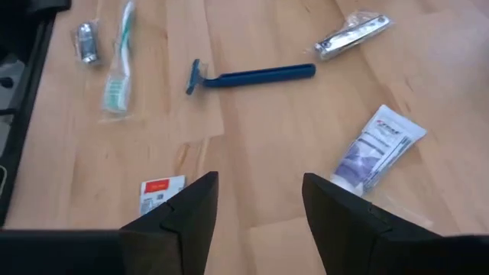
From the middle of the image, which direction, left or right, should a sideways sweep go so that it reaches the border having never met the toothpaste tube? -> left
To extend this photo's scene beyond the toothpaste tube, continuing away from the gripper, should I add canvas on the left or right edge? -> right
